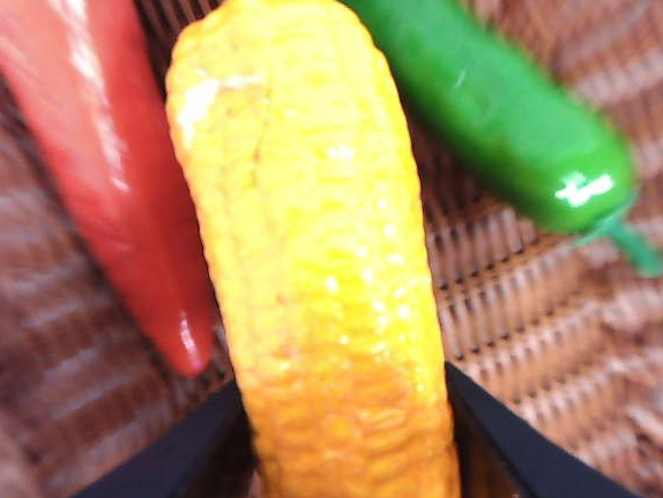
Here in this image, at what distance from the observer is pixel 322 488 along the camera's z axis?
0.084m

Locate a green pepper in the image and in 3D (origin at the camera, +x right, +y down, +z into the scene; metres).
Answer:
(493, 103), at (0.042, -0.037, 0.134)

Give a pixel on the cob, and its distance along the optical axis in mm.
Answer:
[321,264], 80 mm

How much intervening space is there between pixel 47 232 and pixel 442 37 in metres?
0.112

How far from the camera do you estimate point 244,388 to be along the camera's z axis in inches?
3.53

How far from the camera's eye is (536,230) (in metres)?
0.167

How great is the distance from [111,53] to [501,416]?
0.377 feet

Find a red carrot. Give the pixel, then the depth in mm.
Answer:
(103,172), 131 mm

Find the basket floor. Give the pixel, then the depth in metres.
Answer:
(575, 321), 0.170 metres

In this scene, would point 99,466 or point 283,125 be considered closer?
point 283,125

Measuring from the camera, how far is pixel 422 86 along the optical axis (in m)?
0.141

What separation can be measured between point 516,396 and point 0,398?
146mm

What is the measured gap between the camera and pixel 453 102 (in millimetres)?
138

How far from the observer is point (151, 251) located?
0.138m

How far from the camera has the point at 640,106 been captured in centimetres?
13.9

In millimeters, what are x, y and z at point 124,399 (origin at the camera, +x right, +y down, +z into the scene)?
(-55, 40, 141)

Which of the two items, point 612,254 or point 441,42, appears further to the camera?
point 612,254

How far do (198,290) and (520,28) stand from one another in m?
0.121

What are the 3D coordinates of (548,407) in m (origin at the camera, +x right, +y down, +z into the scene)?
(0.072, 0.053, 0.173)

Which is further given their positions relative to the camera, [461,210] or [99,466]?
[461,210]

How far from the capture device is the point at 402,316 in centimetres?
8.3
